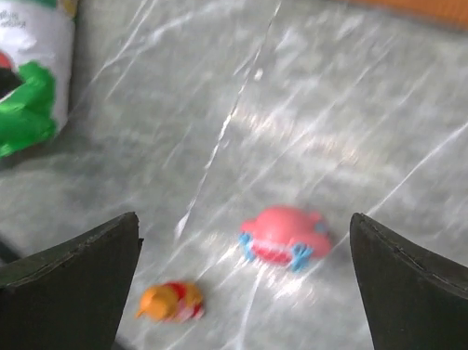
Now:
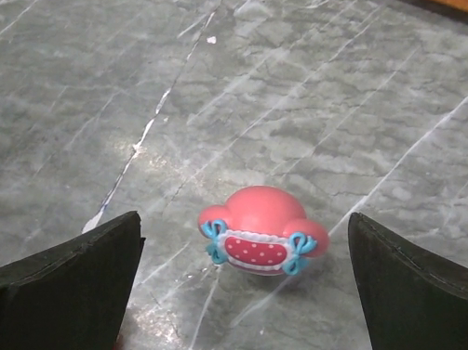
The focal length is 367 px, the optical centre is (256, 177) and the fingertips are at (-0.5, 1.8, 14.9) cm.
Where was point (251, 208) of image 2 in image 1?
[270, 224]
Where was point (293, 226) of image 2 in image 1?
[296, 238]
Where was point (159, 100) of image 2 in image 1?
[221, 129]
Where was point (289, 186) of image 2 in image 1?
[317, 196]
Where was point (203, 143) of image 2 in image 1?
[253, 162]
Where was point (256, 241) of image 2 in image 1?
[271, 248]
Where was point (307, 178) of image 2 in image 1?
[332, 189]
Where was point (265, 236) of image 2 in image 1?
[277, 245]
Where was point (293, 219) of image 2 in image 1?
[297, 233]
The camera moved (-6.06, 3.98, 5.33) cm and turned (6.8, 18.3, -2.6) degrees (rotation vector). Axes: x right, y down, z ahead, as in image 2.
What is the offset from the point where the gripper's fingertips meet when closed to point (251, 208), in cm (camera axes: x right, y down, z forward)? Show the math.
Same point in image 1: (270, 224)
Lens distortion: small
Without the rotation = (270, 224) rotated by (-6.8, -18.3, 2.6) degrees = (145, 270)
Parallax in x = 145 - 251 = -106 px
Pixels from centre = 145 - 256 = -111 px
Depth = (focal length · move right - pixels from centre · move ahead) / parallax = (367 · (-6.06) - (-111) · 5.33) / (-106) = (-2224.02 - (-591.63)) / (-106) = -1632.39 / (-106) = 15.4 cm
Right of the camera = (x - centre x) · depth / focal length = (251 - 256) · 15.4 / 367 = -0.2 cm
Down from the camera = (y - centre y) · depth / focal length = (208 - 177) · 15.4 / 367 = 1.3 cm
From the fingertips = (right, down, depth) - fingertips = (-0.2, 1.3, 15.4) - (-0.5, 1.8, 14.9) = (0.3, -0.5, 0.5) cm
Between the fingers? maybe
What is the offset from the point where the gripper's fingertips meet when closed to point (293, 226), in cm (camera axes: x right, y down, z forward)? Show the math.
Same point in image 1: (296, 238)
Lens distortion: small
Without the rotation = (296, 238) rotated by (-6.8, -18.3, 2.6) degrees = (173, 285)
Parallax in x = 173 - 293 = -120 px
Pixels from centre = 173 - 256 = -83 px
Depth = (focal length · move right - pixels from centre · move ahead) / parallax = (367 · (-6.06) - (-83) · 5.33) / (-120) = (-2224.02 - (-442.39)) / (-120) = -1781.63 / (-120) = 14.8 cm
Right of the camera = (x - centre x) · depth / focal length = (293 - 256) · 14.8 / 367 = 1.5 cm
Down from the camera = (y - centre y) · depth / focal length = (226 - 177) · 14.8 / 367 = 2.0 cm
From the fingertips = (right, down, depth) - fingertips = (1.5, 2.0, 14.8) - (-0.5, 1.8, 14.9) = (2.0, 0.2, -0.1) cm
Between the fingers? maybe
